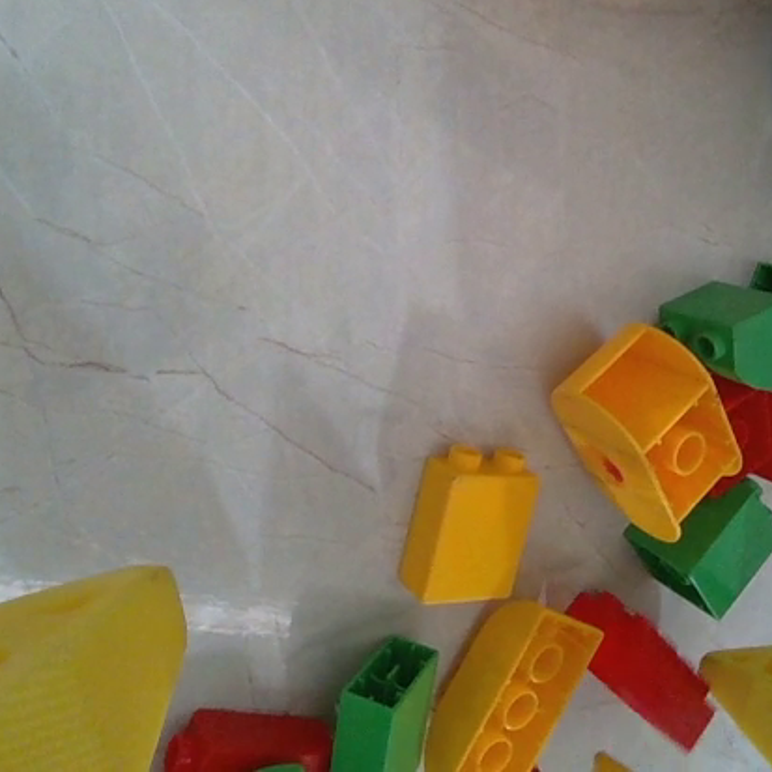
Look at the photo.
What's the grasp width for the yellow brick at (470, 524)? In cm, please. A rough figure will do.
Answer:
4 centimeters
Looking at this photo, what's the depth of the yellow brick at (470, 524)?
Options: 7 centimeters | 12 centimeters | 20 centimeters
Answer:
20 centimeters
